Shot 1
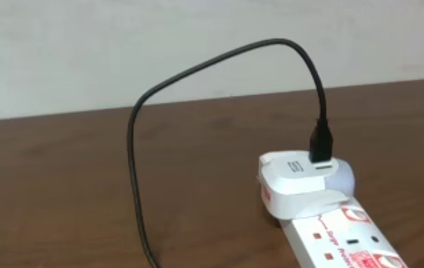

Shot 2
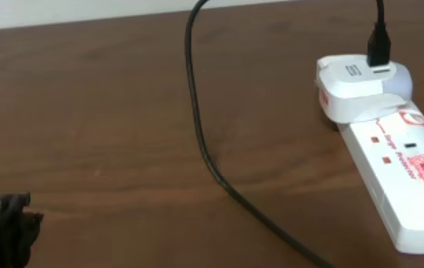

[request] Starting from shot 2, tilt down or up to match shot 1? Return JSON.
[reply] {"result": "up"}
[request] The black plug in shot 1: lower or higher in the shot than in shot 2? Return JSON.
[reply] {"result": "lower"}
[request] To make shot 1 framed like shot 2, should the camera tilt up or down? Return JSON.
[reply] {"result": "down"}
